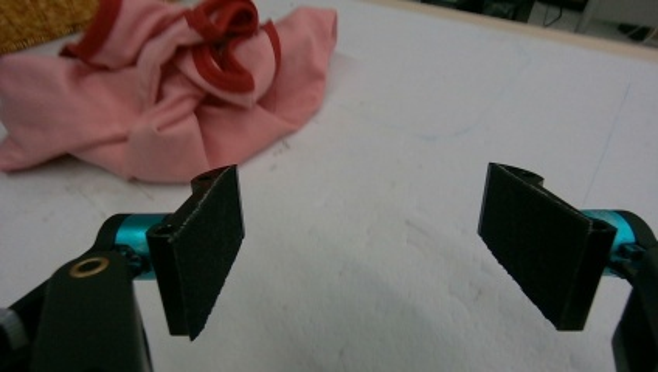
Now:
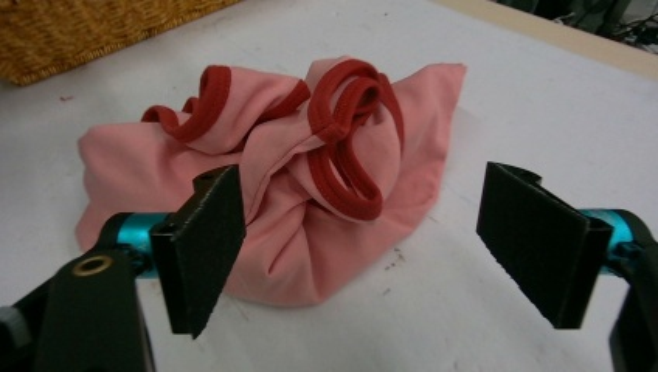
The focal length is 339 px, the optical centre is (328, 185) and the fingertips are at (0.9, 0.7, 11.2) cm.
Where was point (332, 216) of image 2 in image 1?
[221, 108]
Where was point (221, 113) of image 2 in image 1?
[115, 22]
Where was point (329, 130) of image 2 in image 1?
[204, 25]
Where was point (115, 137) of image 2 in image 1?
[26, 64]
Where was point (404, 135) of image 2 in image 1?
[280, 51]
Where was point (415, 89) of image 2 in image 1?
[290, 23]
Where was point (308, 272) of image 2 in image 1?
[200, 145]
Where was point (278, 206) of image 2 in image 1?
[171, 96]
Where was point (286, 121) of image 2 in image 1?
[171, 28]
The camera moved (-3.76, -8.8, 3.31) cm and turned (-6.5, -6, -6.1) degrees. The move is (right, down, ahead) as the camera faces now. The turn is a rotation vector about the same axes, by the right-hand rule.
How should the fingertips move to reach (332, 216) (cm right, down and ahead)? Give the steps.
In image 1: (221, 108)
Lens distortion: small
Without the rotation = (221, 108) rotated by (6.5, 6, 6.1) degrees = (267, 60)
Disparity in y = 60 - 216 = -156 px
Pixels from centre = 60 - 185 = -125 px
Depth = (focal length · move down - pixels from centre · move ahead) / disparity = (339 · (-8.8) - (-125) · 3.31) / (-156) = (-2983.2 - (-413.75)) / (-156) = -2569.45 / (-156) = 16.5 cm
Right of the camera = (x - centre x) · depth / focal length = (332 - 328) · 16.5 / 339 = 0.2 cm
Down from the camera = (y - centre y) · depth / focal length = (216 - 185) · 16.5 / 339 = 1.5 cm
Offset = (right, down, depth) - fingertips = (0.2, 1.5, 16.5) - (0.9, 0.7, 11.2) = (-0.7, 0.8, 5.3) cm
Would closing now pinch that exact spot? no
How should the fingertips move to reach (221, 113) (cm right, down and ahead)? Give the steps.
In image 1: (115, 22)
Lens distortion: small
Without the rotation = (115, 22) rotated by (6.5, 6, 6.1) degrees = (170, -38)
Disparity in y = -38 - 113 = -151 px
Pixels from centre = -38 - 185 = -223 px
Depth = (focal length · move down - pixels from centre · move ahead) / disparity = (339 · (-8.8) - (-223) · 3.31) / (-151) = (-2983.2 - (-738.13)) / (-151) = -2245.07 / (-151) = 14.9 cm
Right of the camera = (x - centre x) · depth / focal length = (221 - 328) · 14.9 / 339 = -4.7 cm
Down from the camera = (y - centre y) · depth / focal length = (113 - 185) · 14.9 / 339 = -3.2 cm
Offset = (right, down, depth) - fingertips = (-4.7, -3.2, 14.9) - (0.9, 0.7, 11.2) = (-5.6, -3.9, 3.7) cm
Would closing now pinch that exact spot? no
